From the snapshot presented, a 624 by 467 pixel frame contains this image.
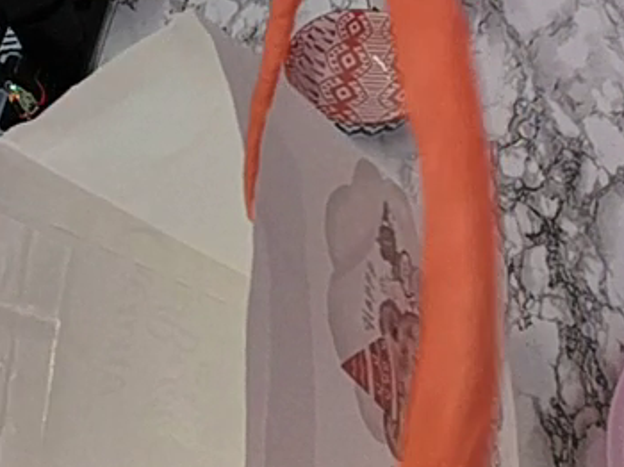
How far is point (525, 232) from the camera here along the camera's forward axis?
454mm

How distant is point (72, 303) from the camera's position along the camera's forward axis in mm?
200

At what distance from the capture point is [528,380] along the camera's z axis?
0.404 m

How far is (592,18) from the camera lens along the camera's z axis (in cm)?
55.7

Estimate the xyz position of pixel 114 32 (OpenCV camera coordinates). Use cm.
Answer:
(-18.9, -19.5, 55.3)

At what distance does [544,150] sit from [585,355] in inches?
6.78

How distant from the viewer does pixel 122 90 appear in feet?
0.627

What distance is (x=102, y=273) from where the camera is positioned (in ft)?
0.691

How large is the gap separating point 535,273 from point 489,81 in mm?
181

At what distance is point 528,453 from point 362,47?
0.342 meters

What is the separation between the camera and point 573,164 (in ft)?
1.575

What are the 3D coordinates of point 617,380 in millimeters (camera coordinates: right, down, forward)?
(222, 106, 401)

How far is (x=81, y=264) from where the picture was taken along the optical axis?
20.4cm

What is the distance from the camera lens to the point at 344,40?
0.498 metres

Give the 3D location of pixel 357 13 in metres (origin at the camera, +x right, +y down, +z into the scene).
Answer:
(0.040, -0.179, 0.482)
